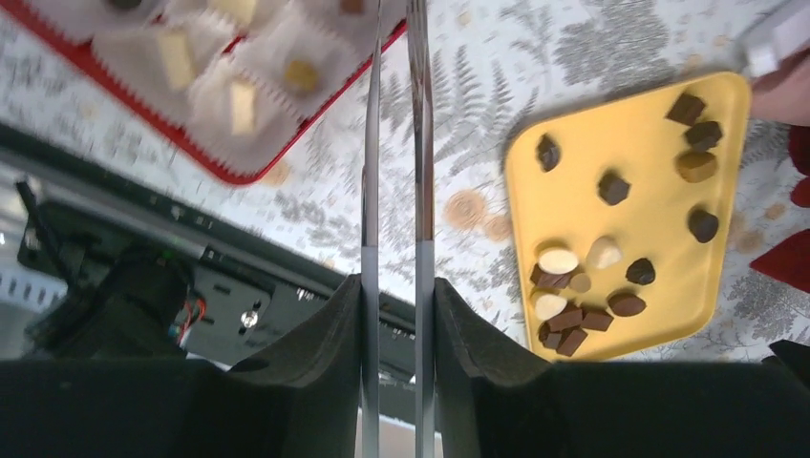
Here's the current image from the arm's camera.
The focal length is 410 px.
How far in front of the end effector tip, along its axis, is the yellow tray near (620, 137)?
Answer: 21.9 centimeters
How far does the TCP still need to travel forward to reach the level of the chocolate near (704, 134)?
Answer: 21.5 centimeters
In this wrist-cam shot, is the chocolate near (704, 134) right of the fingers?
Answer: yes
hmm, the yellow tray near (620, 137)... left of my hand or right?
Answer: right
